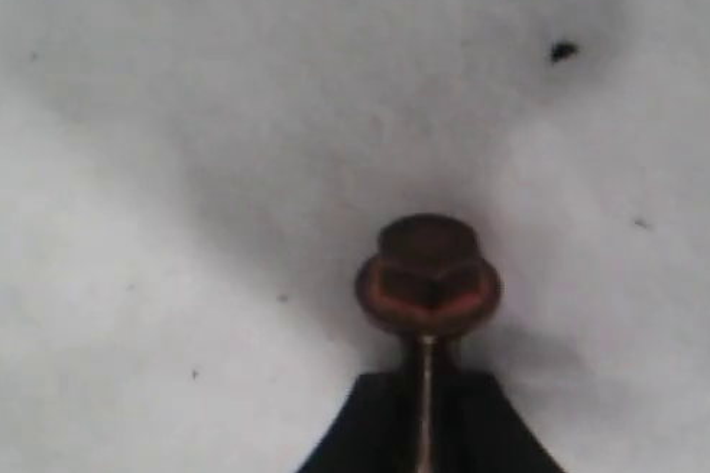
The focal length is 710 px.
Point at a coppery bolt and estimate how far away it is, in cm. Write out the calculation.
Position in the image: (430, 284)
Edge pixels: (428, 214), (428, 334)
Apparent size = 334 - 214 = 120 px
Real size: about 1.8 cm
Distance = focal length * real size / apparent size = 710 * 1.8 / 120 = 10.7 cm
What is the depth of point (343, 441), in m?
0.091
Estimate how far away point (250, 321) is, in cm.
12.6
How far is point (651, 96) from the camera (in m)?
0.094
